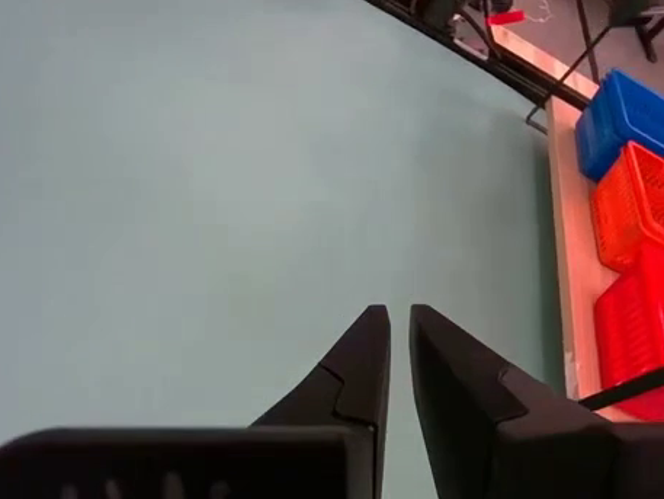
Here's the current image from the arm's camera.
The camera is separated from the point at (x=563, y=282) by 38.2 centimetres.
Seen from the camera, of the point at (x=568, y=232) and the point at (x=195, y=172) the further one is the point at (x=568, y=232).
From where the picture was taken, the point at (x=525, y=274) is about 42.5 centimetres away.
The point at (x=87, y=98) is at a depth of 35.2 centimetres.
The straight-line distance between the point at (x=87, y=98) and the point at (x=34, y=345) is 18.8 centimetres.
